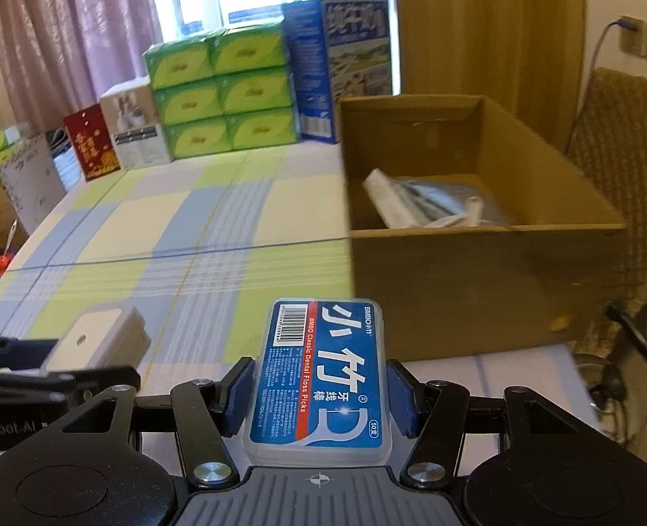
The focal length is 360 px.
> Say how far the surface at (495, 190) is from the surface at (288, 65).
40.7 centimeters
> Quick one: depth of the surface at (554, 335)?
26.9 centimeters
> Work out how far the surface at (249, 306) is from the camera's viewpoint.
36.2 centimeters
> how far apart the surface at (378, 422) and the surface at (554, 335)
24.4 centimeters
